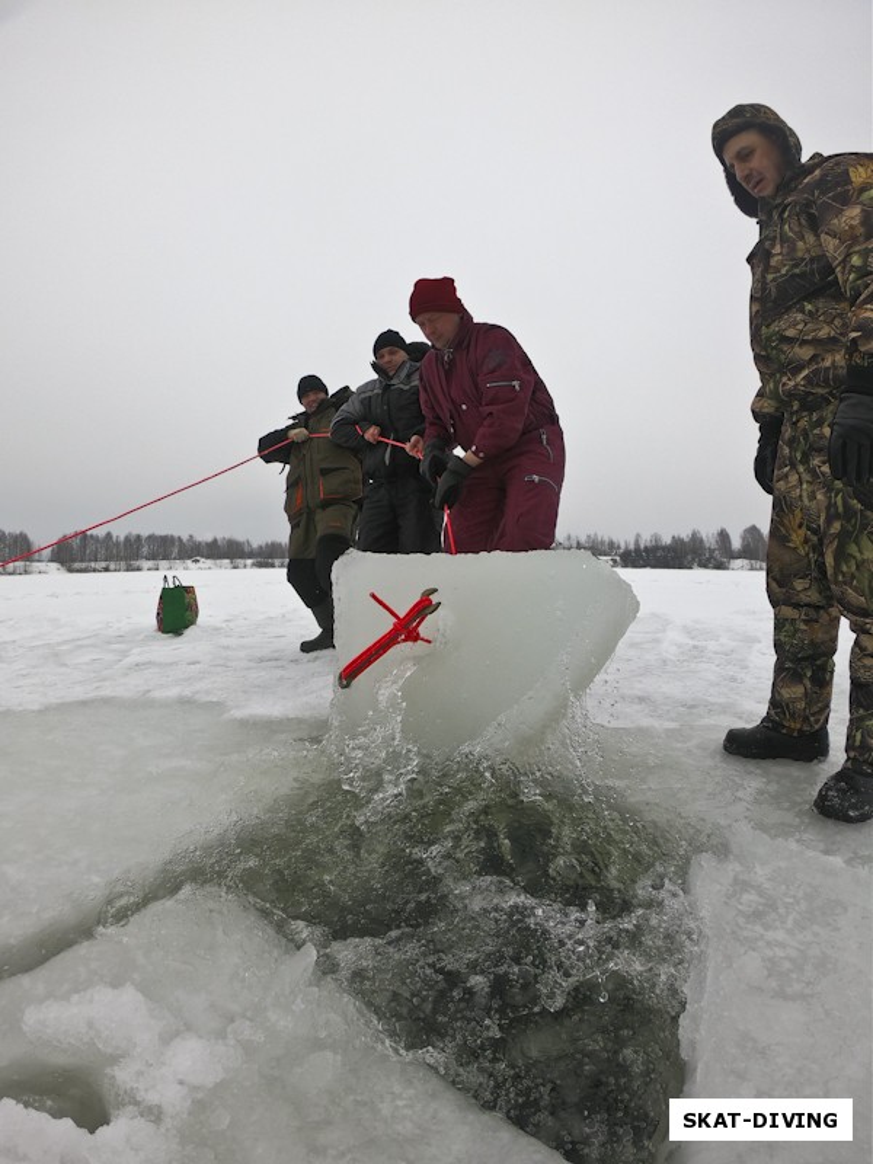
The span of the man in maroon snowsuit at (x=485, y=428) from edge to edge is 47.8 centimetres.
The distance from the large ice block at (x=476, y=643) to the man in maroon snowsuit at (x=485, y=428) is 92.1 centimetres.
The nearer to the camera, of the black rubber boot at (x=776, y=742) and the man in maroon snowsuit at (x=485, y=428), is the black rubber boot.
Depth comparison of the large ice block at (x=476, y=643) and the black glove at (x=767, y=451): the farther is the black glove.
